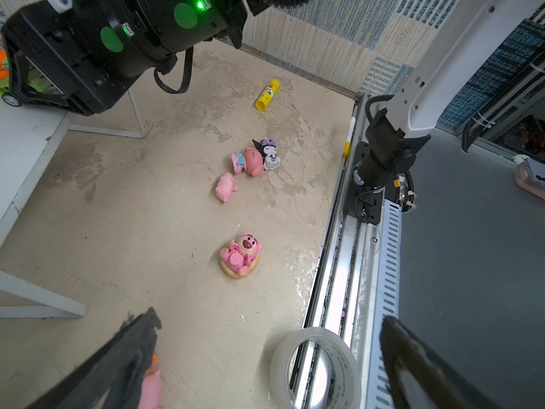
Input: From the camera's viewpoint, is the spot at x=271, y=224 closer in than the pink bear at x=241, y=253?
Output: No
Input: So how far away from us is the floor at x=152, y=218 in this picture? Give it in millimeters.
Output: 356
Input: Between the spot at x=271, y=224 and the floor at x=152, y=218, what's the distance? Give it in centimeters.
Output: 19.0
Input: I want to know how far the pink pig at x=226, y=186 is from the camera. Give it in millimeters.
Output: 381
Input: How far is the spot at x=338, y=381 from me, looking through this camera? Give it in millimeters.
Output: 299
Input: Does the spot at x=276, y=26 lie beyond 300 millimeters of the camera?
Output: Yes
